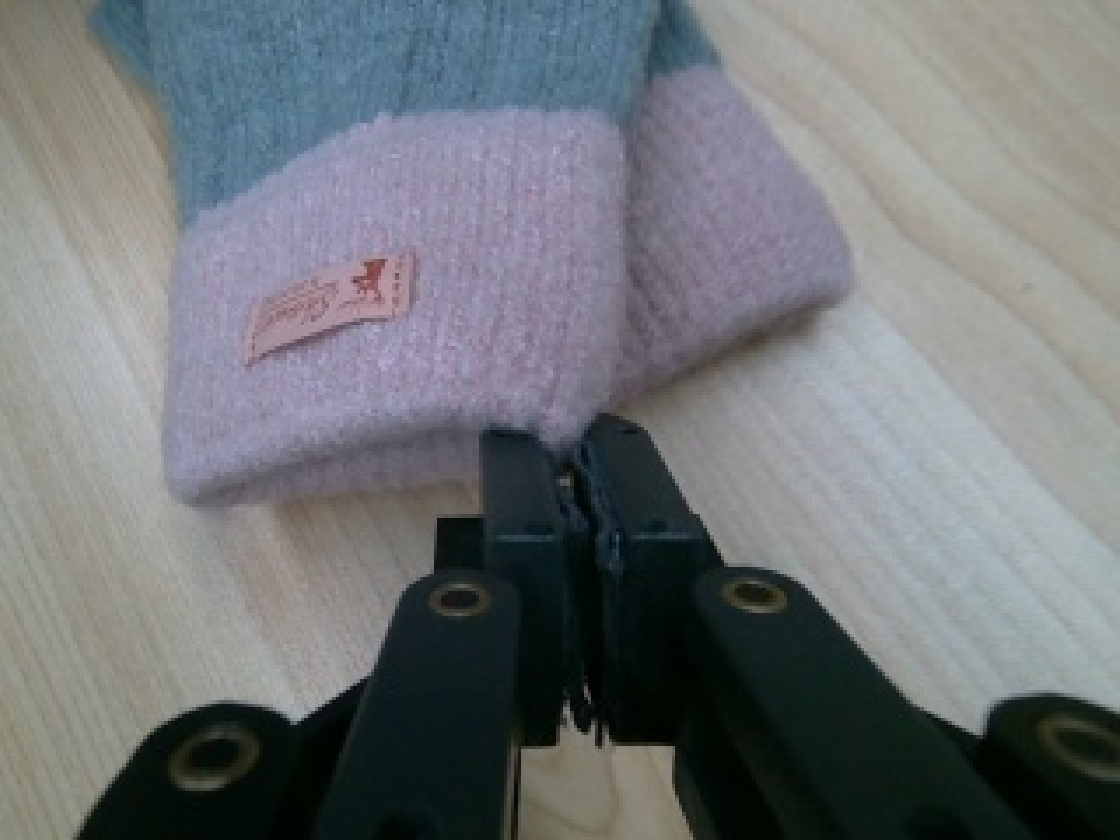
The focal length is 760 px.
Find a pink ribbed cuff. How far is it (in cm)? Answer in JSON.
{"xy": [484, 190], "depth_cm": 12.1}
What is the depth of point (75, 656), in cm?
14.2
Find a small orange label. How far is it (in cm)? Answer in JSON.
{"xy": [355, 292], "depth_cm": 12.1}
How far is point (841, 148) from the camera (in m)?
0.15
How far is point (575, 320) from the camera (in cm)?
11.5
